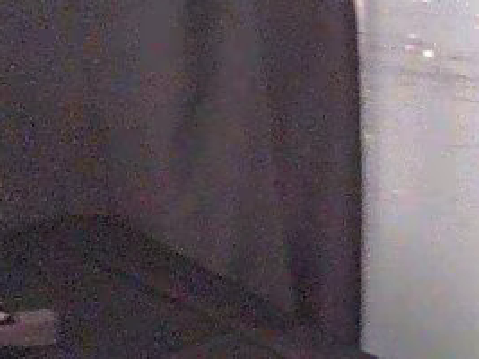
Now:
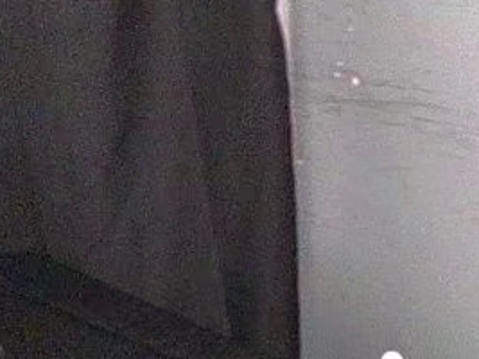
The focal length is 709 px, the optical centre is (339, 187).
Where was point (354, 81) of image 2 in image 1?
[427, 54]
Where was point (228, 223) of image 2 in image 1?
[295, 195]
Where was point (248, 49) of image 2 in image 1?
[320, 19]
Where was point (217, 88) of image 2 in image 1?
[288, 59]
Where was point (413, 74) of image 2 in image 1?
out of view
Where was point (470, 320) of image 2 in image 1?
out of view
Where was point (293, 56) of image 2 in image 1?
[366, 27]
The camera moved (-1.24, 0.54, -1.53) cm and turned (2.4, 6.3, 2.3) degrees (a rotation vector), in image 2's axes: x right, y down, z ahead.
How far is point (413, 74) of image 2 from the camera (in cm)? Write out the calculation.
In image 1: out of view, so can't triangulate
Depth ≈ 77.8 cm
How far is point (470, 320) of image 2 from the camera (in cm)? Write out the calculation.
In image 1: out of view, so can't triangulate
Depth ≈ 80.9 cm
